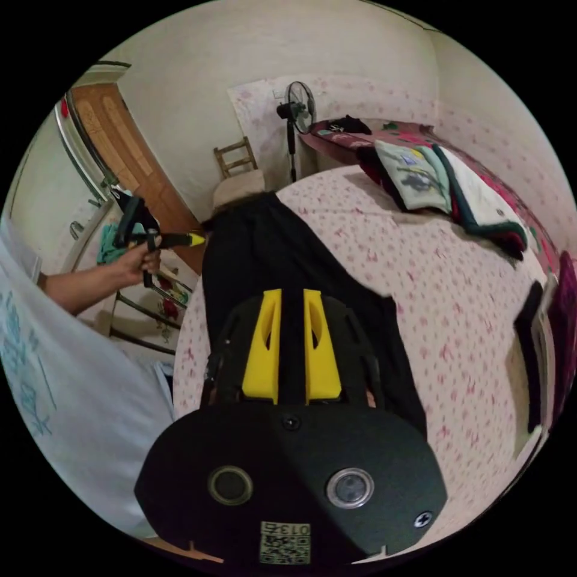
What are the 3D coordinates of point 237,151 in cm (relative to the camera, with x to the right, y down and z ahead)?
(-45.6, -122.9, 112.1)

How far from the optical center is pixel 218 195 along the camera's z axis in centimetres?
112.8

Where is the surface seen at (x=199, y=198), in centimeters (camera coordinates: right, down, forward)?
(-90.5, -94.5, 139.5)

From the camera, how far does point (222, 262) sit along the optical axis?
1.093ft

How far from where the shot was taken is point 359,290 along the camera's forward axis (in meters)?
0.265

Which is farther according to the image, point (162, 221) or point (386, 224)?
point (162, 221)

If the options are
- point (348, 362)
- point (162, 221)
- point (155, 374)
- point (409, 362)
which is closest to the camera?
point (348, 362)

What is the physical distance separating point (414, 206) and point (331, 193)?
0.762 ft

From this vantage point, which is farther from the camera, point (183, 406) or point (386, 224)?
point (386, 224)

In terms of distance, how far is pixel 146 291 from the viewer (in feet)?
1.764

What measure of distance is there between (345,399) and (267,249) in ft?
1.031

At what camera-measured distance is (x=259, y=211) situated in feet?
1.244

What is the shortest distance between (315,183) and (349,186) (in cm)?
10.7

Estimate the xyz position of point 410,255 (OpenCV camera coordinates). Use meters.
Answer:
(0.251, -0.077, 0.292)

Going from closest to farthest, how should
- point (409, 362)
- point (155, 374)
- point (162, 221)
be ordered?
point (409, 362) → point (155, 374) → point (162, 221)

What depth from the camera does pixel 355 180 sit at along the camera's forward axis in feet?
1.477

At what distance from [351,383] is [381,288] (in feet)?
0.842

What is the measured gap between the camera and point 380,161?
33.7 cm

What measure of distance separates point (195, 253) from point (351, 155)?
1.481m

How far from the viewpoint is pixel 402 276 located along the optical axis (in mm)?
275

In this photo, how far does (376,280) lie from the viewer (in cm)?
28.2

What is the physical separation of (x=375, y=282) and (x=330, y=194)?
1.001 feet
